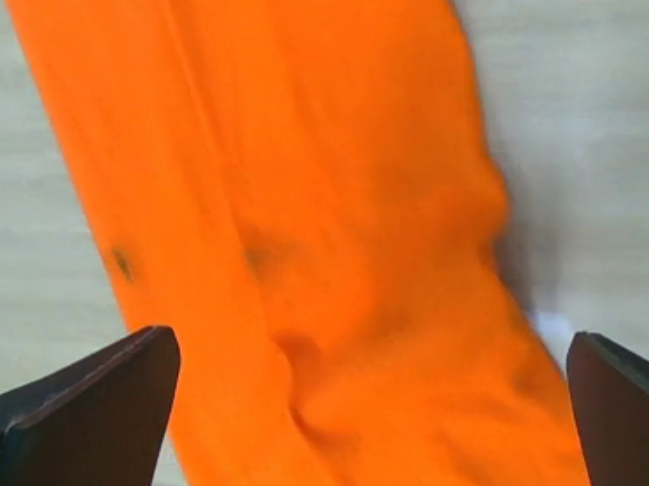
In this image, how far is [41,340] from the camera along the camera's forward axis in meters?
0.36

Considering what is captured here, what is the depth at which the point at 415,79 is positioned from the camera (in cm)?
26.1

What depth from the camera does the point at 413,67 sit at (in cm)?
26.1

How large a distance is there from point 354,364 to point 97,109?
16.5 centimetres

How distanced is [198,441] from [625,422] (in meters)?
0.25

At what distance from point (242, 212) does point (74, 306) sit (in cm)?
11.2

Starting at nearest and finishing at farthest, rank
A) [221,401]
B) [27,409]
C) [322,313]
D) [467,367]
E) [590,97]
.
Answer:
[27,409], [590,97], [467,367], [322,313], [221,401]

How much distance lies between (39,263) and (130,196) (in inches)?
2.80

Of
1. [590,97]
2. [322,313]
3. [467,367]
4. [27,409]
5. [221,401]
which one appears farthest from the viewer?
[221,401]

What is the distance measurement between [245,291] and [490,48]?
5.67 inches

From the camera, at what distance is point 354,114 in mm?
272

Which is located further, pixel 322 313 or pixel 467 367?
pixel 322 313

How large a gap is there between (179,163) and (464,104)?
0.13m

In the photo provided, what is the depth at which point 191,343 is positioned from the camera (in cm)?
32.0

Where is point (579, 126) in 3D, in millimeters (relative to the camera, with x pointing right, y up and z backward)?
(94, 42, -245)

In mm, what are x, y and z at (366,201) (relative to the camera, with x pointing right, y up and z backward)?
(17, 16, -275)

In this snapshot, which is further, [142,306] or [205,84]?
[142,306]

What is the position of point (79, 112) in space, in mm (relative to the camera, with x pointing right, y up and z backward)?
(-112, 60, -327)

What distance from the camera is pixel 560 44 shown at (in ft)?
0.80

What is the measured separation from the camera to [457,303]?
0.27 meters

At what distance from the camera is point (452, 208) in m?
0.26

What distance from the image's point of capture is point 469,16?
0.26m
